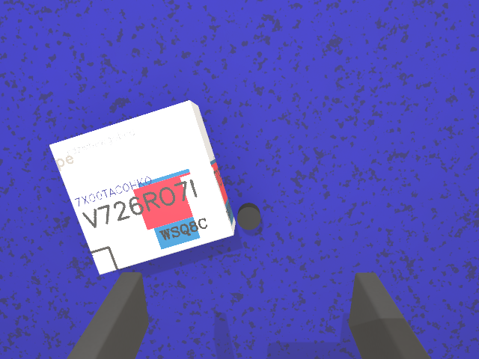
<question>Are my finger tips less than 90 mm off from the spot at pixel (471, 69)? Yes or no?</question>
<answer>No</answer>
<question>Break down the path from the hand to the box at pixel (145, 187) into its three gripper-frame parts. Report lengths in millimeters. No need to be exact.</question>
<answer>Left 59 mm / up 8 mm / forward 80 mm</answer>
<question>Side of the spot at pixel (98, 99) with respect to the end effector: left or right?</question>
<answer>Left</answer>
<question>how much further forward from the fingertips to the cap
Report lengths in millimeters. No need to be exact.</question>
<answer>Approx. 92 mm</answer>
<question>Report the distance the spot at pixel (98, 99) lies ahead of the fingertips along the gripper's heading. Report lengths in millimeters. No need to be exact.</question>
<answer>Approx. 120 mm</answer>
